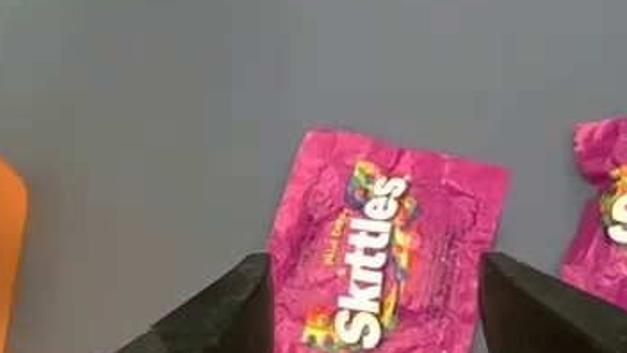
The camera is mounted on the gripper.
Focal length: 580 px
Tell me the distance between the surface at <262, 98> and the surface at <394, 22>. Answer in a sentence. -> The distance from the surface at <262, 98> to the surface at <394, 22> is 61 mm.
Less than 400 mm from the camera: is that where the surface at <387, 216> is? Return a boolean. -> True
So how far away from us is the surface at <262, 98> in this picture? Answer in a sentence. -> From the lens, the surface at <262, 98> is about 230 mm away.
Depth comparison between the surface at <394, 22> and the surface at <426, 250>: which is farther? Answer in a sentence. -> Of the surface at <394, 22> and the surface at <426, 250>, the more remote from the camera is the surface at <394, 22>.
